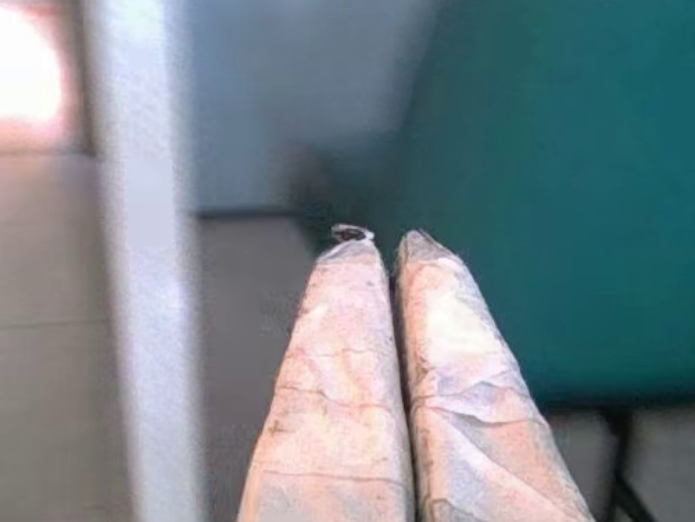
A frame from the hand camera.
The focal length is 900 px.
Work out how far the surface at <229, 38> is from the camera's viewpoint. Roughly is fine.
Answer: 7 ft
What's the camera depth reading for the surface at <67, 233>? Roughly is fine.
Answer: 7 ft
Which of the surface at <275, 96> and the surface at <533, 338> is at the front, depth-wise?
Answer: the surface at <533, 338>
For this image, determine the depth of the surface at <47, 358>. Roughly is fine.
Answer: 6 ft
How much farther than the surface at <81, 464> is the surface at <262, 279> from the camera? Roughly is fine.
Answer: 2 ft
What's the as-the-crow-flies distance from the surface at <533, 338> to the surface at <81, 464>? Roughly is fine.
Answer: 3 ft
